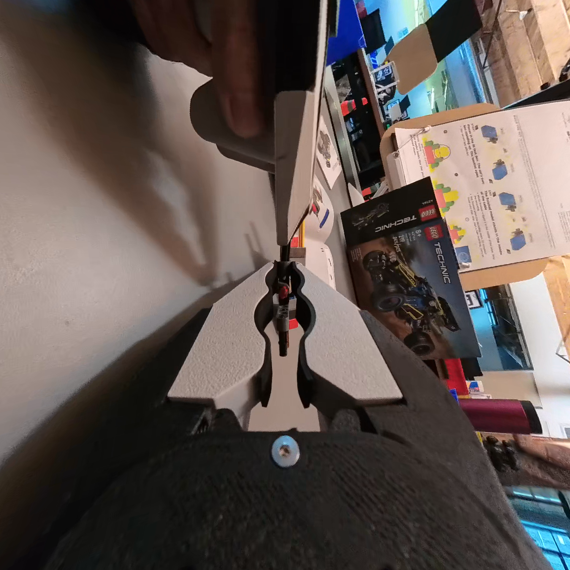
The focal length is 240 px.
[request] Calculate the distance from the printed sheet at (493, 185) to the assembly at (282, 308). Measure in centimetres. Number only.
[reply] 52.7
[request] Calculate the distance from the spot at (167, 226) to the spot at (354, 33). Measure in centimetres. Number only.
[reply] 59.1
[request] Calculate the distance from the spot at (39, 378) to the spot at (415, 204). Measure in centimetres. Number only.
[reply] 41.5
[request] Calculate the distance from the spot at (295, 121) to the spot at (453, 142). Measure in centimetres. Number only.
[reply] 51.4
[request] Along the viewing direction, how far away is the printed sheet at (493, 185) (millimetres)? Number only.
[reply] 437
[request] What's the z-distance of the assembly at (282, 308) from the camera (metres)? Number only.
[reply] 0.133
